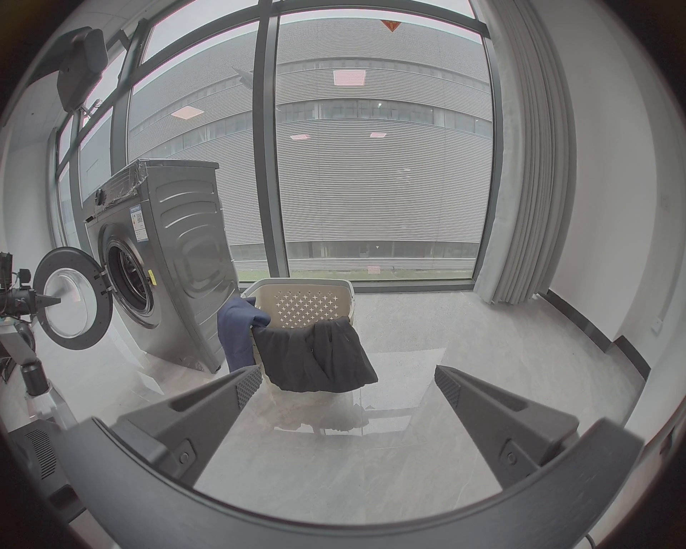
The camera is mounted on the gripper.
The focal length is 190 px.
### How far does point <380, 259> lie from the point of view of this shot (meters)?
I'd estimate 1.258 m.

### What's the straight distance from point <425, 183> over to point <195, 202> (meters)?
Best guess: 1.207 m.

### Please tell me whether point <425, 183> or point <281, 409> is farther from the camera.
Point <425, 183> is deeper.

